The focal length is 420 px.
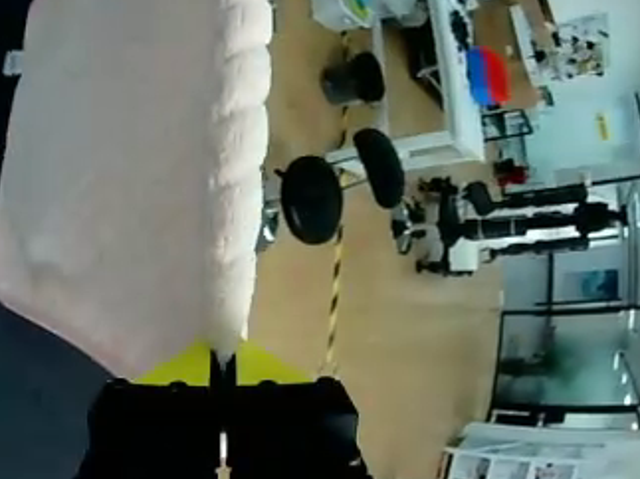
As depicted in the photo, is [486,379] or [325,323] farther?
[486,379]

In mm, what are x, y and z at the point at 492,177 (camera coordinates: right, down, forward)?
(1687, -551, 3768)

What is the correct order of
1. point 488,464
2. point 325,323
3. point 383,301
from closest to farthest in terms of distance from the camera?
point 325,323, point 383,301, point 488,464

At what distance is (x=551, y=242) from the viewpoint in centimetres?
224.1

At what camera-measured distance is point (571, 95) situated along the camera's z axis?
3.529m

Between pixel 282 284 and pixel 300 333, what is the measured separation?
0.251m

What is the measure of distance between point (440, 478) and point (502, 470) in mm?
616

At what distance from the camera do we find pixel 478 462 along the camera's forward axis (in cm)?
299.4

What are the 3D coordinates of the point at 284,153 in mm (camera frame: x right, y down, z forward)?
(-143, -355, 1694)

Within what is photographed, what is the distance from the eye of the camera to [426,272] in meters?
2.762

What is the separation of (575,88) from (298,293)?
11.466 ft

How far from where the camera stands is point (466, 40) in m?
1.686

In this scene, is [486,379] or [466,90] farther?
[486,379]

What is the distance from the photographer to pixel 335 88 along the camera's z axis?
1.857 metres

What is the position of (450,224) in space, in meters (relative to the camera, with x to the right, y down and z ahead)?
(0.781, -0.074, 2.400)

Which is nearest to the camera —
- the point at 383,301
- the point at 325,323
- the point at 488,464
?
the point at 325,323

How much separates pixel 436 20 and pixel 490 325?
3.196 meters

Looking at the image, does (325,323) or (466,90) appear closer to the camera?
(466,90)

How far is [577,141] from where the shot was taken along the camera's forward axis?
3.608 meters

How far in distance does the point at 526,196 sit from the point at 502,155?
182.2 centimetres

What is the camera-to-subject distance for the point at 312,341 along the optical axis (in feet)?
6.095

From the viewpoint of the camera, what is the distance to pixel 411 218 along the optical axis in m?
2.534

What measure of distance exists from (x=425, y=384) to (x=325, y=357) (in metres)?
1.209
